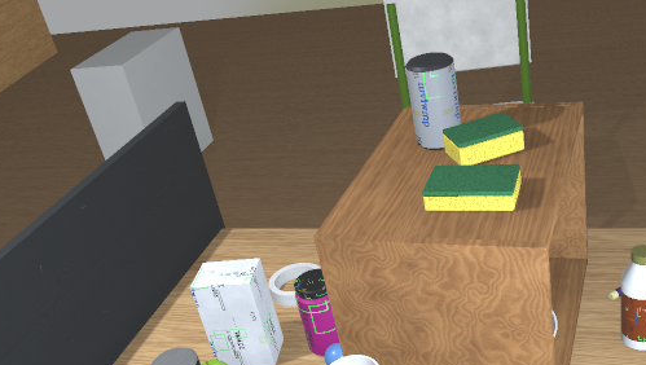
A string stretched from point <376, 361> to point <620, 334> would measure 37.6 centimeters.
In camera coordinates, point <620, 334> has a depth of 105.4 centimeters.
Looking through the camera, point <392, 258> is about 88.1 centimeters away.
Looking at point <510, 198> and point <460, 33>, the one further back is point <460, 33>.
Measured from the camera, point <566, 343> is 105.0 centimeters away.
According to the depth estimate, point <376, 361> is 95.1 centimeters from the camera.
